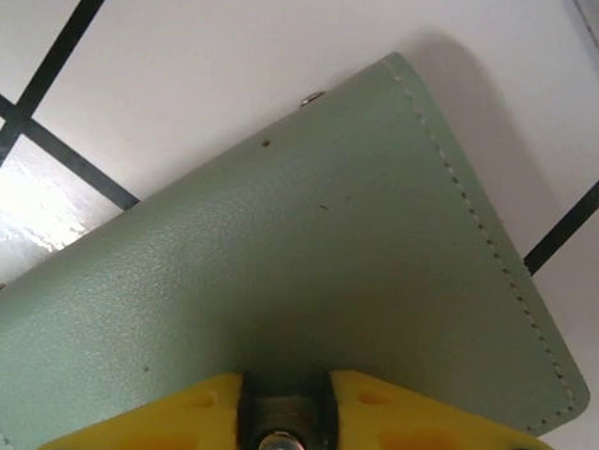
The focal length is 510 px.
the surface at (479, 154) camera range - 10 cm
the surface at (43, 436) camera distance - 10 cm
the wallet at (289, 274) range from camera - 9 cm
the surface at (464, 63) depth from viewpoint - 9 cm
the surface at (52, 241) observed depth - 11 cm
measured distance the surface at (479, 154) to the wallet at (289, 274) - 4 cm
